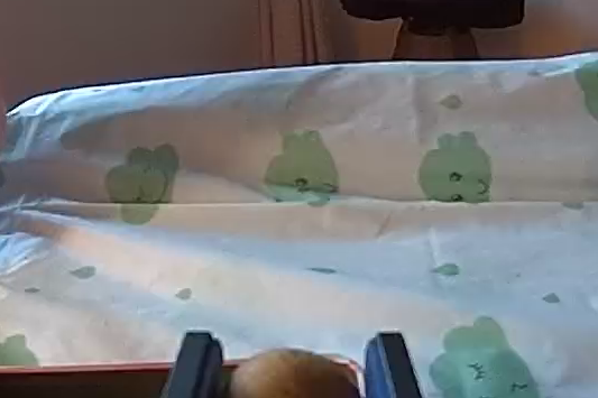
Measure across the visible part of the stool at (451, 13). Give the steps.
True size ≈ 55.8 cm
Edges: (346, 13), (524, 13)
Size in the image = 524 - 346 = 178 px
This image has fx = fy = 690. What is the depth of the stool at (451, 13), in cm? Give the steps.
Depth = focal length * true size / size in the image = 690 * 55.8 / 178 = 216.3 cm
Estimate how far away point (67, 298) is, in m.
0.327
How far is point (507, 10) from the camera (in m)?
1.988
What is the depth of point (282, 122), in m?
0.417
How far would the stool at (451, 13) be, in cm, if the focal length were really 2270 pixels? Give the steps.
Depth = focal length * true size / size in the image = 2270 * 55.8 / 178 = 711.6 cm
